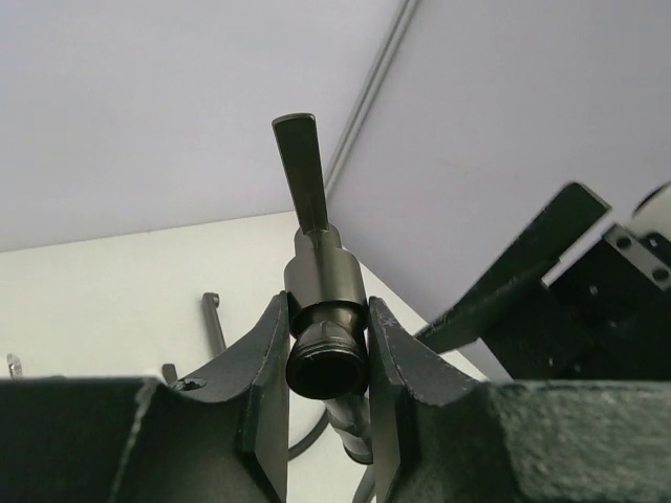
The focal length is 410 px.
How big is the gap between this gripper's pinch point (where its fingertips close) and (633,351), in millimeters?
143

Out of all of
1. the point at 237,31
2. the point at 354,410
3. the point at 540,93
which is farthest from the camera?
the point at 540,93

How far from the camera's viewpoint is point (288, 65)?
0.719 meters

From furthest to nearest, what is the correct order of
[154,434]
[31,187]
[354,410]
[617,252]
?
[31,187] → [617,252] → [354,410] → [154,434]

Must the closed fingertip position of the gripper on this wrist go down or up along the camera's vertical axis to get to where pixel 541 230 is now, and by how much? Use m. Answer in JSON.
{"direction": "up", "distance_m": 0.031}

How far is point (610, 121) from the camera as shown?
64.8 centimetres

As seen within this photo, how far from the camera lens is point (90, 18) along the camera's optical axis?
47.6 centimetres

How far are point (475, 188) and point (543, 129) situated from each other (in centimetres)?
15.7

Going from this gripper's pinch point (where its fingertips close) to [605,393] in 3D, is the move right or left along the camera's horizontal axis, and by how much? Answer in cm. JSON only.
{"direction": "right", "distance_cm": 2.4}

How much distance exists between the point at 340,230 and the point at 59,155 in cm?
63.2

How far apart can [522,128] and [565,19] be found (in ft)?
0.575

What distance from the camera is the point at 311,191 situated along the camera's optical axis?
146mm

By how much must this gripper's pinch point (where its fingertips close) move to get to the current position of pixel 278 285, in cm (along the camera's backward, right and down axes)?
(-61.8, -11.0, 3.4)

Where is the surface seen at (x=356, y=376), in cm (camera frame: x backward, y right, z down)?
(-12.3, 0.6, 3.6)

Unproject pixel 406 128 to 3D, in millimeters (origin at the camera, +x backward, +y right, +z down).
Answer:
(-879, 146, -277)

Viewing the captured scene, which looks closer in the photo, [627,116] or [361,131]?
[627,116]

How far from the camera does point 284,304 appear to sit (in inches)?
5.32

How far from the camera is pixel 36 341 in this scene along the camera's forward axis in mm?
499

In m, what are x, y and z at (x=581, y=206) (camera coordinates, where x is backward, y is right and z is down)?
(-0.187, 0.111, -0.023)

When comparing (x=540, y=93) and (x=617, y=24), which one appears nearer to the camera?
(x=617, y=24)

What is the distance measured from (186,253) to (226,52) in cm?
33.9

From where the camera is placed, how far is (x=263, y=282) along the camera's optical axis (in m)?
0.758

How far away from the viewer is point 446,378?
7.7 centimetres

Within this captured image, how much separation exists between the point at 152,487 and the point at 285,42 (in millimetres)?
752

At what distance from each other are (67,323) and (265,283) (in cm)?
31.7

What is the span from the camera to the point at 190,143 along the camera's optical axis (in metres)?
0.681

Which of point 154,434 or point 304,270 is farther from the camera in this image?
point 304,270
